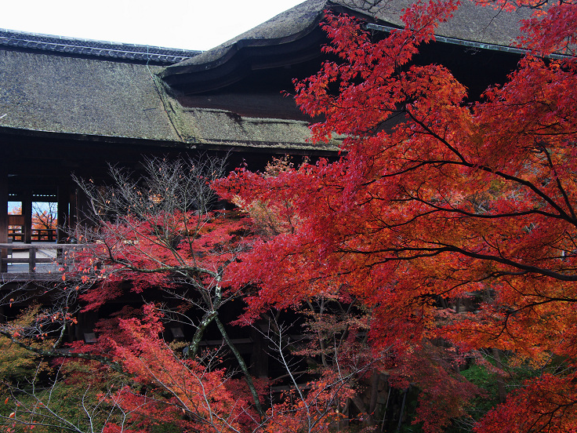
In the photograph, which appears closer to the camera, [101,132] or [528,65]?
[528,65]

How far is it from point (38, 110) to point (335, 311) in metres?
7.74

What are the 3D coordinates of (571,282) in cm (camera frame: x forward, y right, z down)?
(534, 339, 80)

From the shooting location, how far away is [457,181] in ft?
14.8

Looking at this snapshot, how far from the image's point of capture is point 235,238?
9.14 m

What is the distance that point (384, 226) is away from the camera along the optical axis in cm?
461

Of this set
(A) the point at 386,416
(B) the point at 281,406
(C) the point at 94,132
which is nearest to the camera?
(B) the point at 281,406

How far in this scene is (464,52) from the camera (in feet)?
37.9

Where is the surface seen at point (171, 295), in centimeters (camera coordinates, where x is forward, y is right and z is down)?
(974, -263, 176)

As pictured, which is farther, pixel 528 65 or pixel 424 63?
pixel 424 63

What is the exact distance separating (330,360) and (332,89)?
7.38m

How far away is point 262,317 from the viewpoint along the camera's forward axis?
32.9ft

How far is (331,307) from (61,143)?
7.54 meters

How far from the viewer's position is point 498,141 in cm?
387

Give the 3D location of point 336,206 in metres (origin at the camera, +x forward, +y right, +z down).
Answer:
(4.51, 0.49, -0.10)

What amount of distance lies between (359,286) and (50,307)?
677 cm

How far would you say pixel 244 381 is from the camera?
28.6 ft

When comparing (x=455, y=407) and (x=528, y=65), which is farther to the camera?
(x=455, y=407)

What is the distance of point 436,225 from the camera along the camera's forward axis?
15.7 ft

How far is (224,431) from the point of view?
5.55m

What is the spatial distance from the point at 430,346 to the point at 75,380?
6958 mm

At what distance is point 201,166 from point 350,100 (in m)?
5.71

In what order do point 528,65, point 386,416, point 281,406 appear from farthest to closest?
point 386,416
point 281,406
point 528,65
